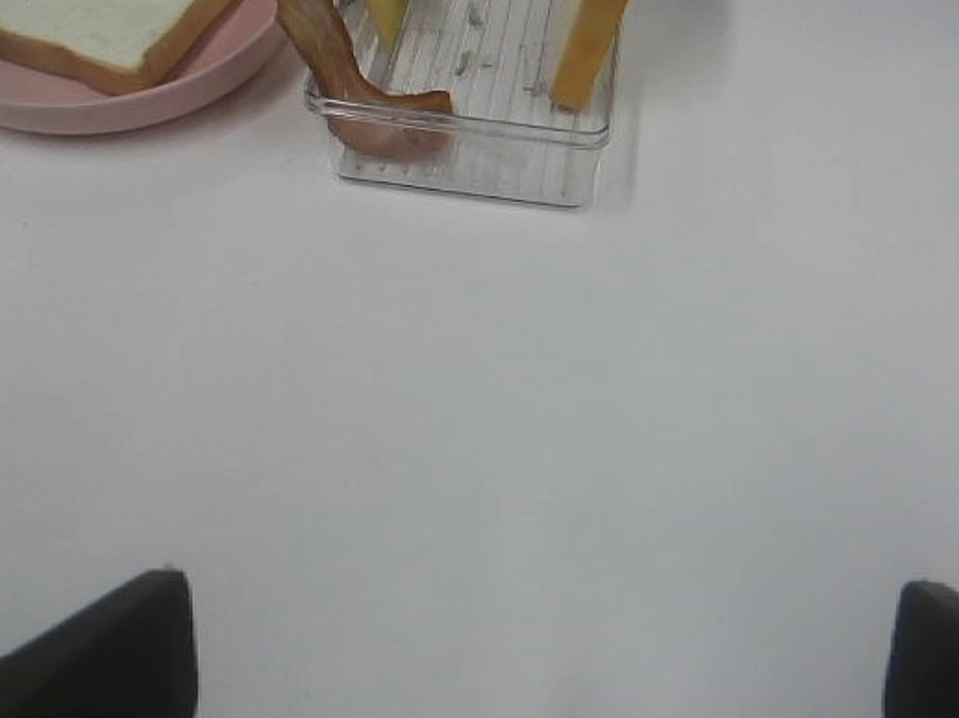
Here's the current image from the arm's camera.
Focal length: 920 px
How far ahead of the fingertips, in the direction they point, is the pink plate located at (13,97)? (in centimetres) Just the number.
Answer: 35.9
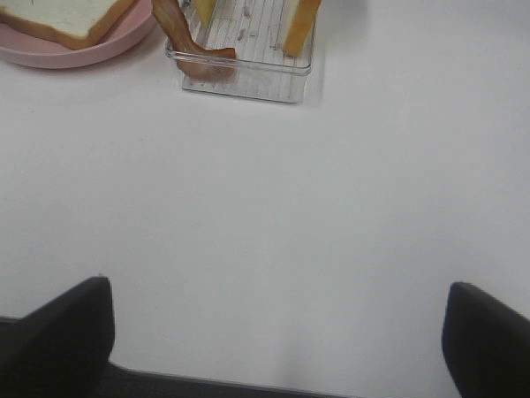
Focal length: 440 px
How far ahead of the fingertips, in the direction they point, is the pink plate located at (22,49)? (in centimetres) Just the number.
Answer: 36.1
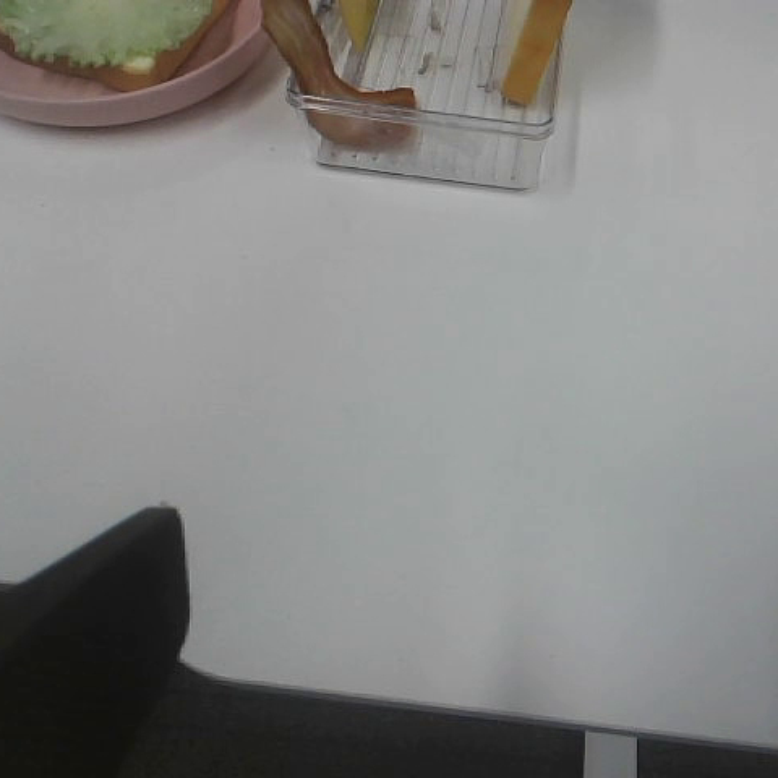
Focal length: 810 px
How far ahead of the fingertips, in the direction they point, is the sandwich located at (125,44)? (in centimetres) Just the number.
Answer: 36.2
